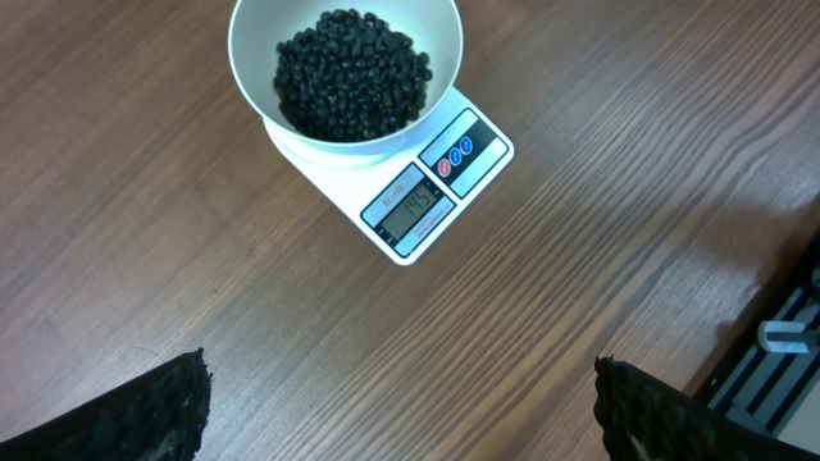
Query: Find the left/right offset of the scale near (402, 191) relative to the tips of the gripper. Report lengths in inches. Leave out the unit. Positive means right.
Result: -0.3
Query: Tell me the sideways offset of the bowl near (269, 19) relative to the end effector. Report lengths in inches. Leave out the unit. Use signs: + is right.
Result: -4.4
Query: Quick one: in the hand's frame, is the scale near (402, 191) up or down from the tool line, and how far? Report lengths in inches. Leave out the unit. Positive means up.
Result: -2.2
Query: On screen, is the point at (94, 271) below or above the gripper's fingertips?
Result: above
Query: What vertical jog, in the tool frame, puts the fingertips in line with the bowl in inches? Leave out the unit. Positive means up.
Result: 3.1
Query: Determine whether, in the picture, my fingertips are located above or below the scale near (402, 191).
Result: below
